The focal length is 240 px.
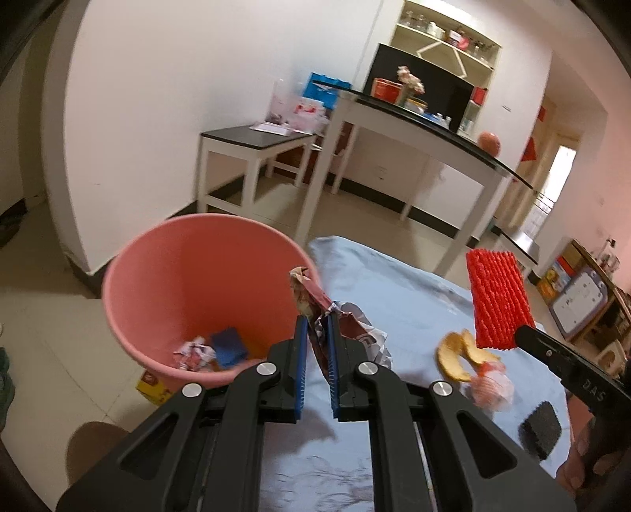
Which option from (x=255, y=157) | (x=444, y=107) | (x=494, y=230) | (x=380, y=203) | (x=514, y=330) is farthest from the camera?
(x=494, y=230)

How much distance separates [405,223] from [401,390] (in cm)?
195.9

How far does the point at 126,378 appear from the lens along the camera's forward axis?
1.530ft

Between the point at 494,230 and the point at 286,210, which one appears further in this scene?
the point at 494,230

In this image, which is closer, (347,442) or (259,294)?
(347,442)

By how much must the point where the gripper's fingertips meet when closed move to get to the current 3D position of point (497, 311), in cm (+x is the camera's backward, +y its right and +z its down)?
(-2.4, 14.7, 0.7)

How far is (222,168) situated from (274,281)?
1128 mm

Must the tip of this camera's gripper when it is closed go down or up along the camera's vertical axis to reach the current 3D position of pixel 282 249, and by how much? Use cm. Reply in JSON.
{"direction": "up", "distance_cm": 4.8}

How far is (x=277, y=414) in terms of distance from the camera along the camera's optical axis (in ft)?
0.216

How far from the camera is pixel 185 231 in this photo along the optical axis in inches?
10.91

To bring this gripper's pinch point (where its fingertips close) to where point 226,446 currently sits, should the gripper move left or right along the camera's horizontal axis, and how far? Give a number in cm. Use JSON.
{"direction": "left", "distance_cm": 2.2}

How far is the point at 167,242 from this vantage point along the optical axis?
10.28 inches

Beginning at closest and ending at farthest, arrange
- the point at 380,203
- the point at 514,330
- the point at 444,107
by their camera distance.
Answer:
the point at 514,330, the point at 444,107, the point at 380,203

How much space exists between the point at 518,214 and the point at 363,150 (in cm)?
264.4

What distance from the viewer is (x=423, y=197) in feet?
6.176

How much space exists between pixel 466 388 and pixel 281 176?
1.909m

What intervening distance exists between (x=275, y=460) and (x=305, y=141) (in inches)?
62.13

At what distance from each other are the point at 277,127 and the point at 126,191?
1045mm

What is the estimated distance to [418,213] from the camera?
1.959 meters

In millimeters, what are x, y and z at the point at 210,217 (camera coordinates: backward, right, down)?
(-290, -138, -56)

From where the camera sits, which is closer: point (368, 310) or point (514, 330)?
point (514, 330)

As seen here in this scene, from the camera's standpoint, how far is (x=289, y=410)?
6.6 cm

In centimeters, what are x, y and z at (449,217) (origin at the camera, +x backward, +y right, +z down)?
(-192.2, 118.9, -38.1)

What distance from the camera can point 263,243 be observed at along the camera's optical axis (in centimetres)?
30.3

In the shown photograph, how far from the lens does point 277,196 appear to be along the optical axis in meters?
1.581

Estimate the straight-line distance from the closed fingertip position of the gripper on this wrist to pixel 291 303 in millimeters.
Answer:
148

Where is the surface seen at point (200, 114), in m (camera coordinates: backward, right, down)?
(-0.803, -0.488, -0.614)
